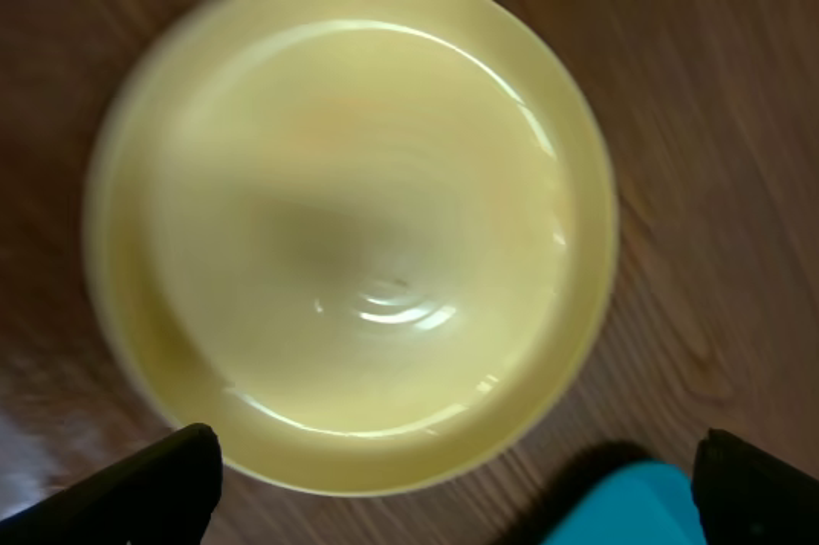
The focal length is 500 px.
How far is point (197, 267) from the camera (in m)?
0.18
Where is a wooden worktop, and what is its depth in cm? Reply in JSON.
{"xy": [793, 182], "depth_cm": 29.8}
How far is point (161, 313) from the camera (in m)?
0.17
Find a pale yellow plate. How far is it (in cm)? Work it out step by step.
Pixel: (355, 229)
Opposite edges: (84, 248), (616, 248)
Size in the image = 616 - 84 = 532 px
Real size ≈ 21.3 cm
Distance = focal length × real size / size in the image = 500 × 21.3 / 532 = 20.0 cm
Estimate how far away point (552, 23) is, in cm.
22.4
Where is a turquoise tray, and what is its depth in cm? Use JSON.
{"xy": [624, 512], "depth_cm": 26.9}
